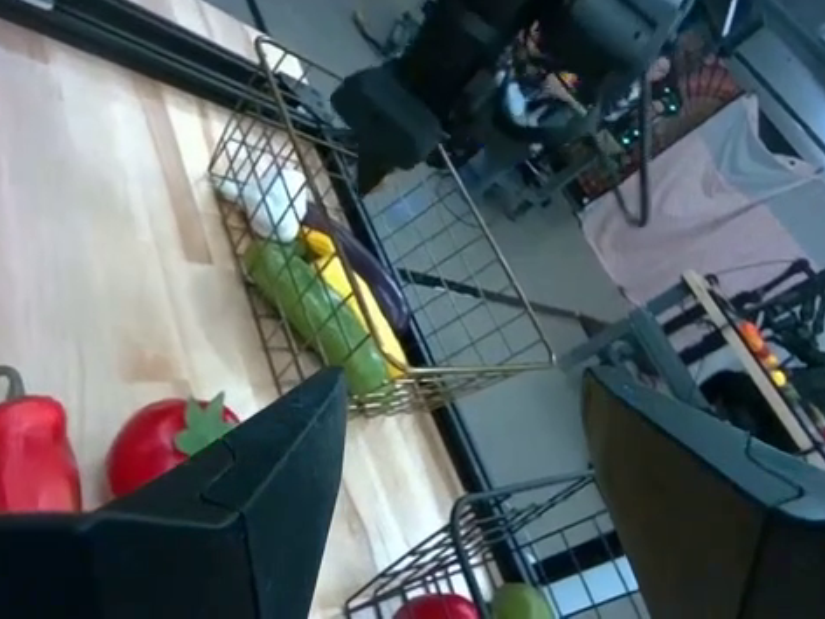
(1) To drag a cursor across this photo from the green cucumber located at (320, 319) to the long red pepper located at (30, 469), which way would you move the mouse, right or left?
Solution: Left
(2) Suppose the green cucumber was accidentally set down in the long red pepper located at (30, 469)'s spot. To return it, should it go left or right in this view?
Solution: Right
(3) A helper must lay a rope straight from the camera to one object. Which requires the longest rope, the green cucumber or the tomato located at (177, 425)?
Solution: The green cucumber
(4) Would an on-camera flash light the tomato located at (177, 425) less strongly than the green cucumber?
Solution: No
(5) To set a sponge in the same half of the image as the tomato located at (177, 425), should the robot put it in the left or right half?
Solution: Left
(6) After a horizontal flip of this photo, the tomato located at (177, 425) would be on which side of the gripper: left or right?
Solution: Right
